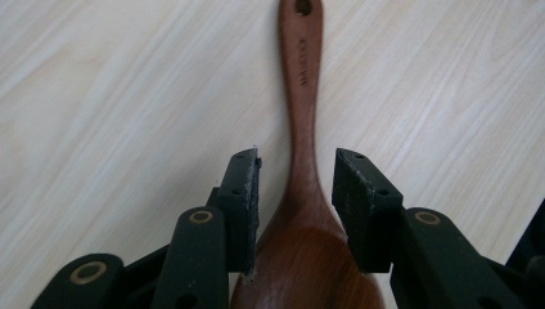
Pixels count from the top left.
Distance between pixel column 81, row 249 and the wooden spoon located at column 302, row 148 please
Measure in inches. No need to be exact. Tell me briefly.
Answer:
It comes to 5 inches.
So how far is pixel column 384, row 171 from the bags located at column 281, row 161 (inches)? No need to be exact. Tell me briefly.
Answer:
I can't find the bags in this picture.
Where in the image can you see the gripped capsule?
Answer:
The camera can't see the gripped capsule from here.
